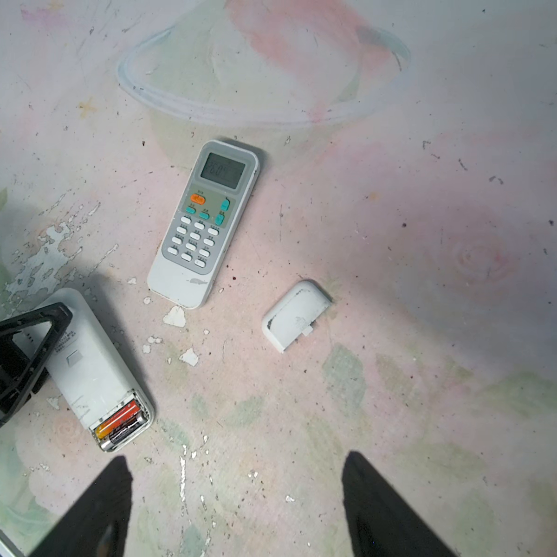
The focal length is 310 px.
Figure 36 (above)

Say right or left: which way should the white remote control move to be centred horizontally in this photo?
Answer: Right
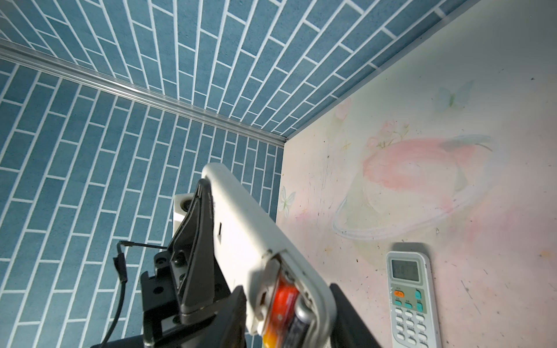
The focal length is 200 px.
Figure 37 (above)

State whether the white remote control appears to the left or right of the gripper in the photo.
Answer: Right
